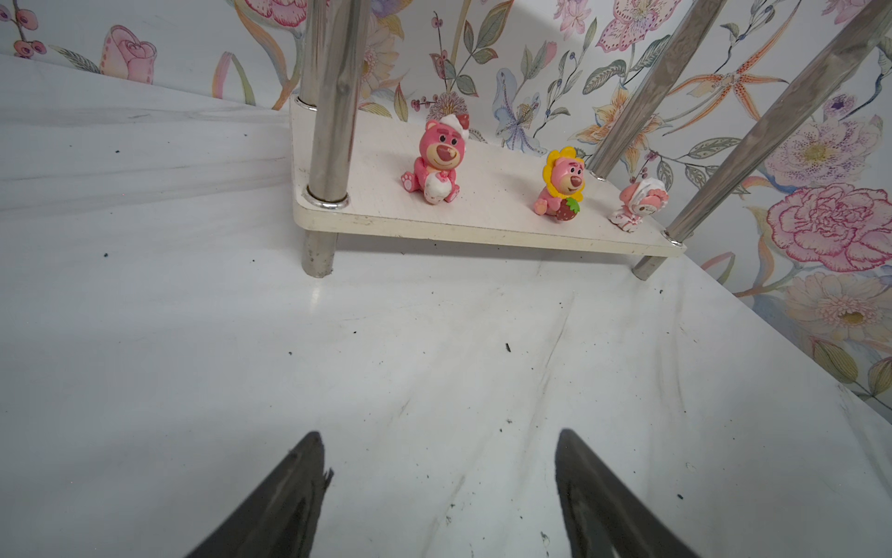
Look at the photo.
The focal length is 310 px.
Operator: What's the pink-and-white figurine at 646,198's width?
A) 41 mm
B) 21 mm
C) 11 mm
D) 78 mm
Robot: A) 41 mm
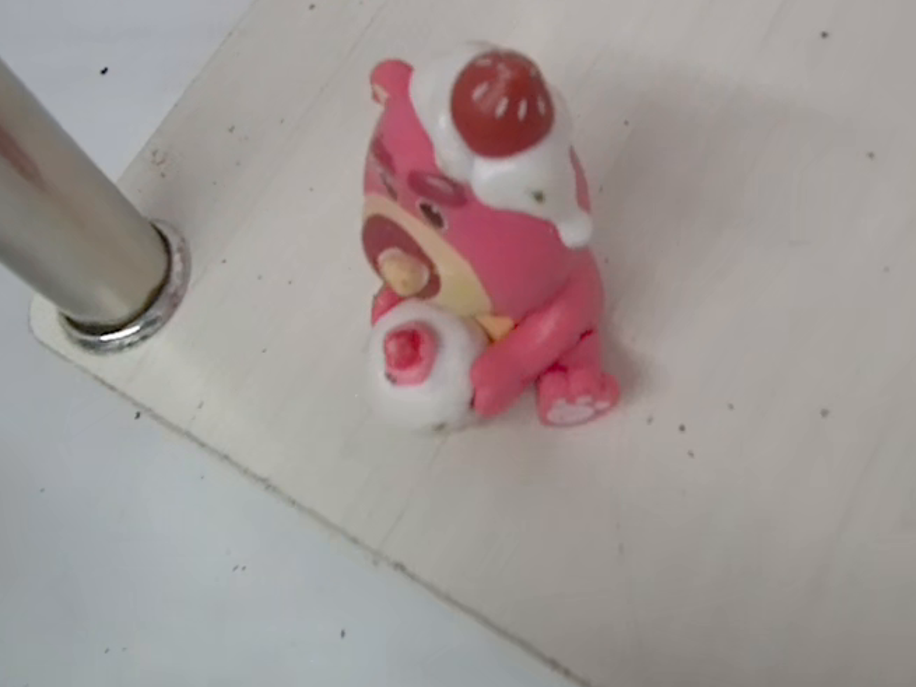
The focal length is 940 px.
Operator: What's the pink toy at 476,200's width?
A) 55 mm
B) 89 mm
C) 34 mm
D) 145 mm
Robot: C) 34 mm
